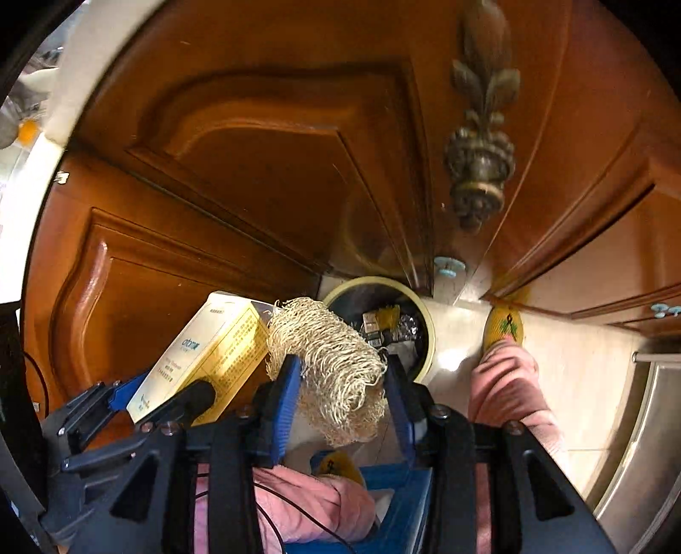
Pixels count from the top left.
Query: Has point 470,406 got more than 100 cm of space between it and the camera?
Result: nope
Query: Let me know the depth of point 303,490.
Result: 31.3 cm
Query: Estimate the camera's range to point 467,368.
Result: 60.5 cm
Query: Say the depth of point 315,297.
Result: 73.5 cm
